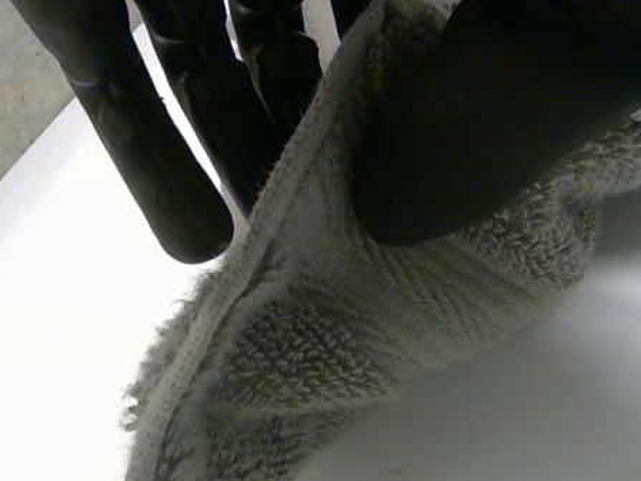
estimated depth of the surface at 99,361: 343 millimeters
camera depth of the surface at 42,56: 572 millimeters
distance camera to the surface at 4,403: 367 millimeters
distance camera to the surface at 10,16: 550 millimeters
